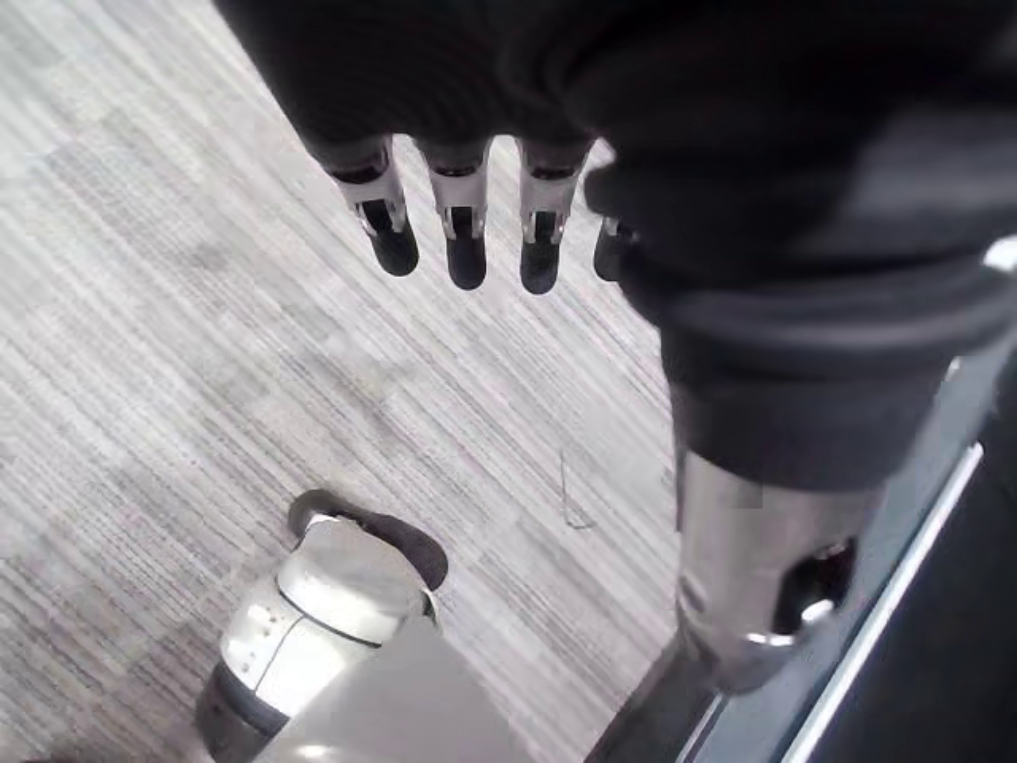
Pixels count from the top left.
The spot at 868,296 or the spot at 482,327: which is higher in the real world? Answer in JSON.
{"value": "spot at 868,296"}
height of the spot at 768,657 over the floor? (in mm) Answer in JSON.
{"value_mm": 513}
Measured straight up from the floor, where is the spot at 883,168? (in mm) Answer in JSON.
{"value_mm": 567}
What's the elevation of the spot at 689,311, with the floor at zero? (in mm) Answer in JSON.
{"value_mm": 543}
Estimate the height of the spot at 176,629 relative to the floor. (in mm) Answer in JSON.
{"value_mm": 0}
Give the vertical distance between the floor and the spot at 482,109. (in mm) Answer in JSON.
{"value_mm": 531}
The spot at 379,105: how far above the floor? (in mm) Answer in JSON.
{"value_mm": 525}
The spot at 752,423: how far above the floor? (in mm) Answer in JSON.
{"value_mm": 540}
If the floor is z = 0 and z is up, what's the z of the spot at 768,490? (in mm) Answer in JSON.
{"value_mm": 535}
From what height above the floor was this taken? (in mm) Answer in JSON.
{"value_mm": 600}
